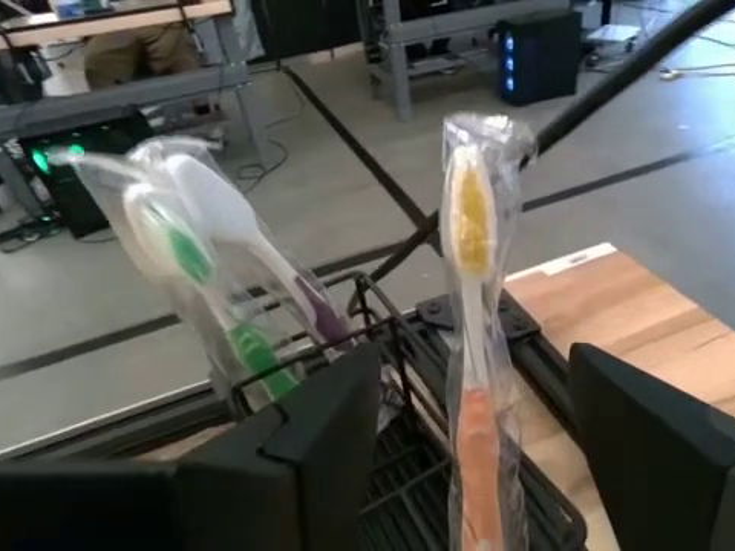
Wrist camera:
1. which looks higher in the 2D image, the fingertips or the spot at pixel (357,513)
the fingertips
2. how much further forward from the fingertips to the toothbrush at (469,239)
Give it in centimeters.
1.6
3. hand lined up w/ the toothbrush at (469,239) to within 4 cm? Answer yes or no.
yes
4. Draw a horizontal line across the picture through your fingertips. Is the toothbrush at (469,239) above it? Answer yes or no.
yes
